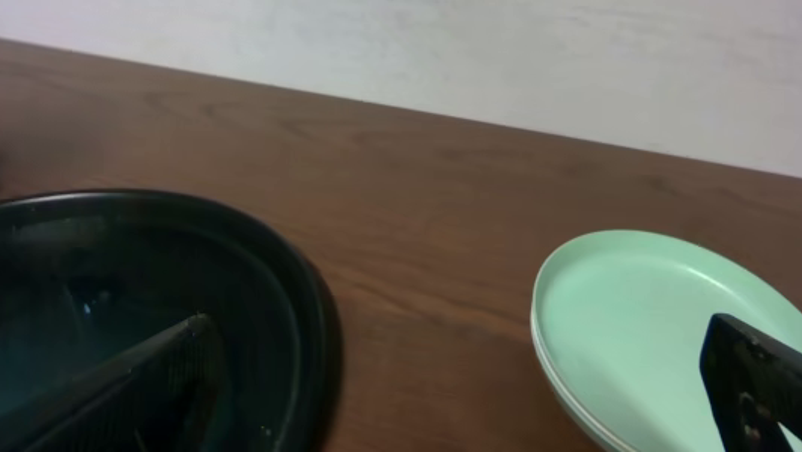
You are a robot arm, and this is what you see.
Q1. Please say if the bright plate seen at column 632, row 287 is on the left or right of the tool.
A1. right

Q2. How far forward must the end effector still travel before its fingertips draw level with the bright plate, in mm?
A2. 217 mm

